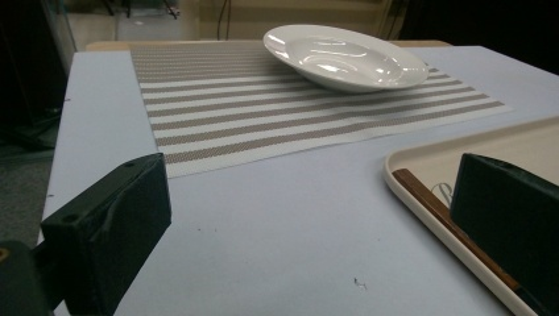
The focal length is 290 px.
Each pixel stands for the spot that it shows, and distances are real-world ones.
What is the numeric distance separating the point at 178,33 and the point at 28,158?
174.5 cm

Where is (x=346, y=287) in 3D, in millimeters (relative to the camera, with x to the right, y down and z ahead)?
(36, 71, 155)

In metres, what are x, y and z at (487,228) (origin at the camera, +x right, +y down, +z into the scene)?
(0.060, 0.020, 0.081)

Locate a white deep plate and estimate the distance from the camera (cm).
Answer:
[343, 55], 42.4 cm

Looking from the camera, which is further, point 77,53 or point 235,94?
point 77,53

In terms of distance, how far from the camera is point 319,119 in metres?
0.290

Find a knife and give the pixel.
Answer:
(450, 219)

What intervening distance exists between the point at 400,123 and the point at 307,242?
20.0 centimetres

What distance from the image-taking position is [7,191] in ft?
3.083

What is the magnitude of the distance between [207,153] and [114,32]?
2620 millimetres

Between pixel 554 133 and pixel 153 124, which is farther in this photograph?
pixel 554 133

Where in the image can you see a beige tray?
(423, 154)

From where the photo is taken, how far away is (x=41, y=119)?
46.25 inches

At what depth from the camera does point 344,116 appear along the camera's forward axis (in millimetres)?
303

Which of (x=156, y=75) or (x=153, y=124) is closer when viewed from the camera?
(x=153, y=124)

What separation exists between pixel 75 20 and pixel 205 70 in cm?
278.9

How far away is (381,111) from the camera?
1.073 feet

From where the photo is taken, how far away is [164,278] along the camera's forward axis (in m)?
0.147

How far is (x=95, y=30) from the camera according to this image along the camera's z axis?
2.259 m

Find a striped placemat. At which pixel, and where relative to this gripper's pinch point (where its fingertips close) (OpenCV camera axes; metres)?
(264, 107), offset (-0.026, -0.054, 0.181)

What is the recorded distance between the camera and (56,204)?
168mm
